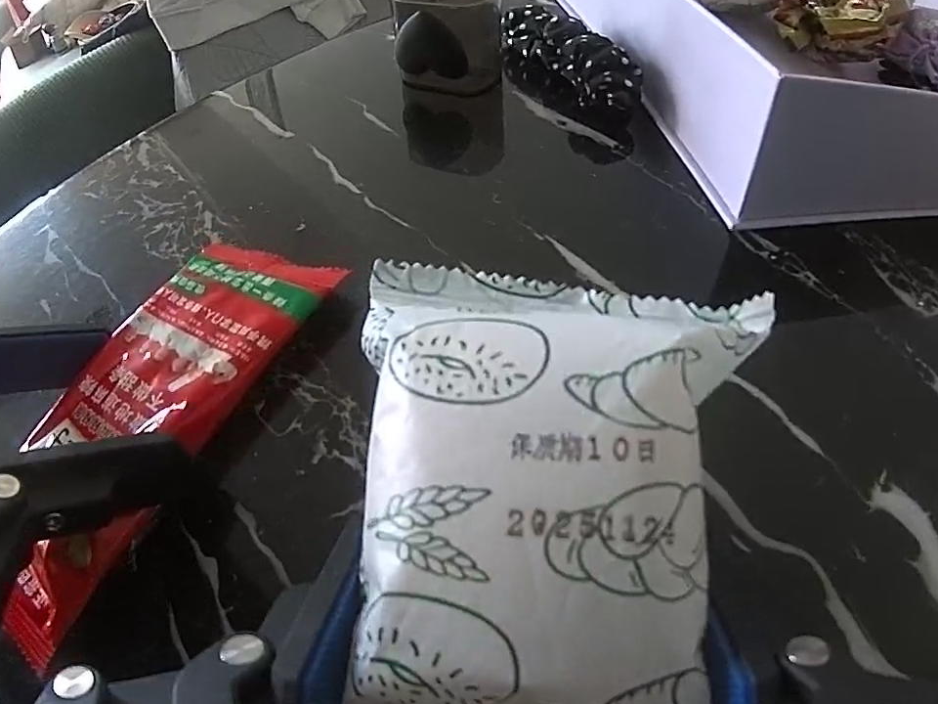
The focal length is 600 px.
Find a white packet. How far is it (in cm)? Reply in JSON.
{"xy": [532, 520], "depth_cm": 8.3}
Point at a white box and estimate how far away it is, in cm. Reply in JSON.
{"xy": [809, 128], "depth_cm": 15.8}
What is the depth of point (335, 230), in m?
0.19
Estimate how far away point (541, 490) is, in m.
0.09
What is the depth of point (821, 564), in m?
0.12
